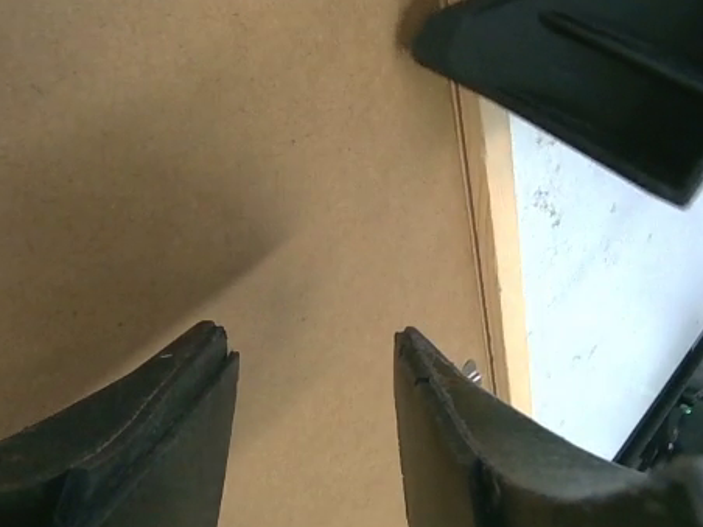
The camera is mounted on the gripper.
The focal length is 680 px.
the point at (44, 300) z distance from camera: 13.6 cm.
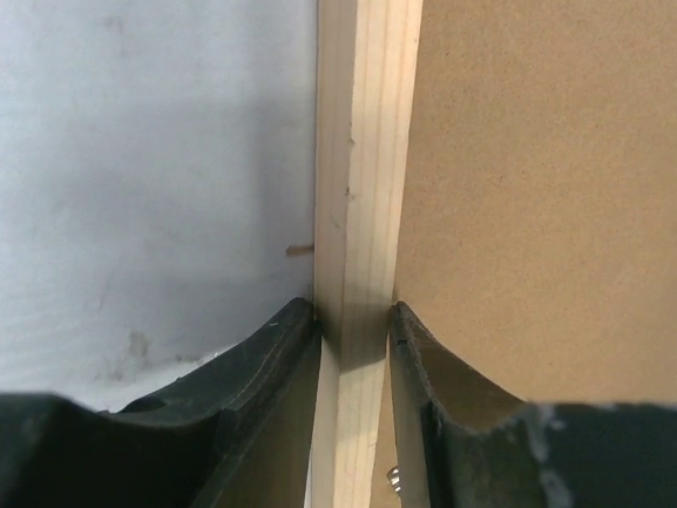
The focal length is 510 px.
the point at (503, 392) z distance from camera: 8.0 cm.
